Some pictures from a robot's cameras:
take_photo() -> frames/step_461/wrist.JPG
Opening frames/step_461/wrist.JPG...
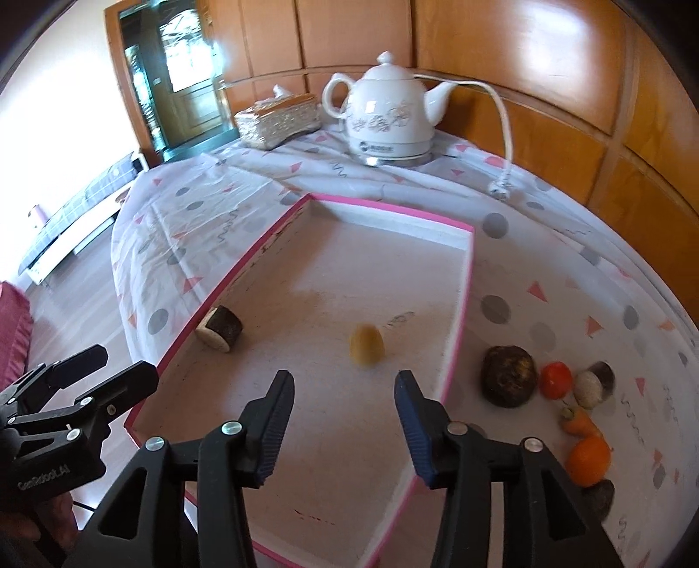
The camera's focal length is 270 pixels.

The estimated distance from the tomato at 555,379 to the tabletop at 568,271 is 15.6 cm.
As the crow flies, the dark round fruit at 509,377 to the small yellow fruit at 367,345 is 10.1 cm.
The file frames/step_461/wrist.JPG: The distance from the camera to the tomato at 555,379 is 14.9 cm.
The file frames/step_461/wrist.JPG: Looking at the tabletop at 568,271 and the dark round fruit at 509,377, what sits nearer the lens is the dark round fruit.
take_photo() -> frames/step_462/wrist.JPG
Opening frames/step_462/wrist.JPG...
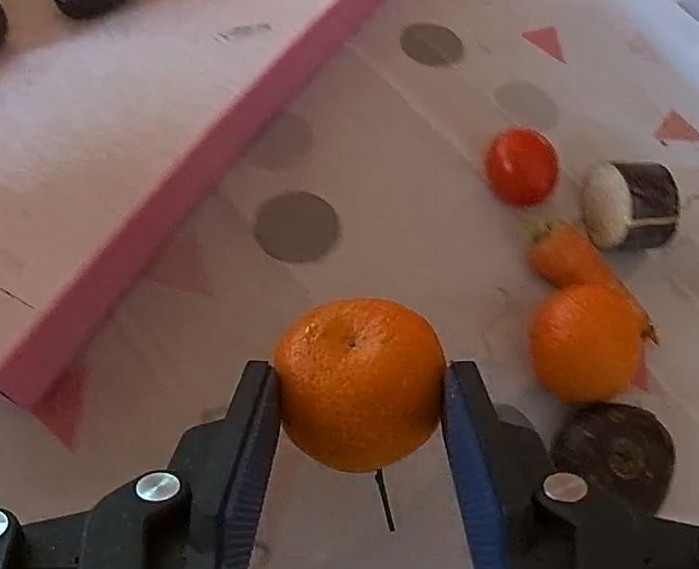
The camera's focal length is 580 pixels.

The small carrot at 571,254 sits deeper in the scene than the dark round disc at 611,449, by 3.5 cm.
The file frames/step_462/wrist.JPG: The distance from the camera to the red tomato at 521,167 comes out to 20.7 cm.
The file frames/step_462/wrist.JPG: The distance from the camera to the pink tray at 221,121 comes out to 18.5 cm.
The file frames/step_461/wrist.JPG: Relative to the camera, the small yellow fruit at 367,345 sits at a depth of 17.6 cm.
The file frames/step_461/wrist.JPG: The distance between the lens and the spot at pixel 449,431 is 7.1 cm.
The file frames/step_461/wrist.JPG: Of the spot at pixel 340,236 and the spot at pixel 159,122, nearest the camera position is the spot at pixel 340,236.
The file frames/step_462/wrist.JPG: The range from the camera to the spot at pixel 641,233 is 19.6 cm.
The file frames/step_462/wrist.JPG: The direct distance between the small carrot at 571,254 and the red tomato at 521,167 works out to 3.9 cm.
